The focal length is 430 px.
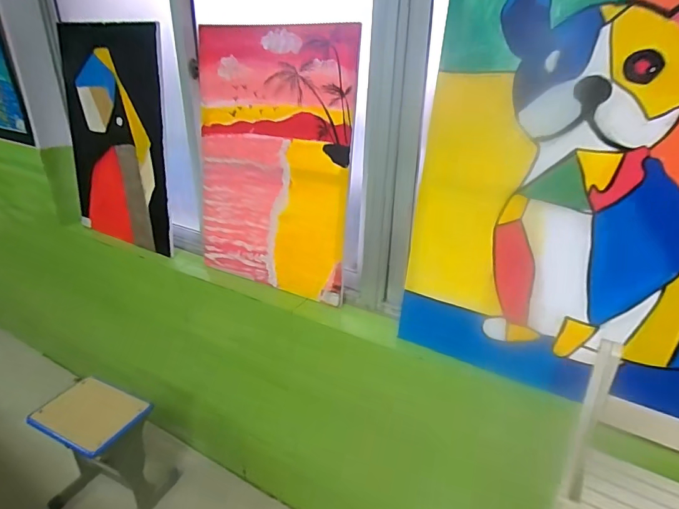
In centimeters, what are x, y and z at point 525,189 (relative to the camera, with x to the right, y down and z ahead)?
(36.0, -12.5, 83.0)

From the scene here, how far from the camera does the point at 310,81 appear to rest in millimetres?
1104

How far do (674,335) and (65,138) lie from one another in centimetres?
210.0

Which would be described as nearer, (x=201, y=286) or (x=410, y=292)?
(x=410, y=292)

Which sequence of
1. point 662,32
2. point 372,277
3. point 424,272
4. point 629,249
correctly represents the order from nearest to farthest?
point 662,32 < point 629,249 < point 424,272 < point 372,277

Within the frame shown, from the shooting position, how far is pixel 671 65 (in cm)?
65.5

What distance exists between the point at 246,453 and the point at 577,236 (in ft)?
5.03

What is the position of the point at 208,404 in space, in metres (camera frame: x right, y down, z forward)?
(-0.562, 0.645, 1.839)

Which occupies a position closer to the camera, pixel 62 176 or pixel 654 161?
pixel 654 161

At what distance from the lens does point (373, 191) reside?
107.3 centimetres

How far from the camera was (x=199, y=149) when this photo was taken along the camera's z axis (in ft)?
4.49

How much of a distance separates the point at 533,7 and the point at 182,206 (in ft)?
4.01

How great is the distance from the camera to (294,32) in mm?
1104

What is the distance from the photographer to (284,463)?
68.05 inches

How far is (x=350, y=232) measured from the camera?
1.21 meters

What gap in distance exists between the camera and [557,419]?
1.05 meters

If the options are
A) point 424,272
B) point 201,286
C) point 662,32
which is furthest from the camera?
point 201,286

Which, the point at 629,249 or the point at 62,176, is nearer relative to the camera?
the point at 629,249

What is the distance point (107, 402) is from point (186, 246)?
587mm

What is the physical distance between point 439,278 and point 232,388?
1.22 m

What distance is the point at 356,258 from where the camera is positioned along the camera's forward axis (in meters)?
1.23

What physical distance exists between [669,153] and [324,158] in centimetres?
71.3

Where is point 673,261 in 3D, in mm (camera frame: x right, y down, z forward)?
(565, 12, 723)
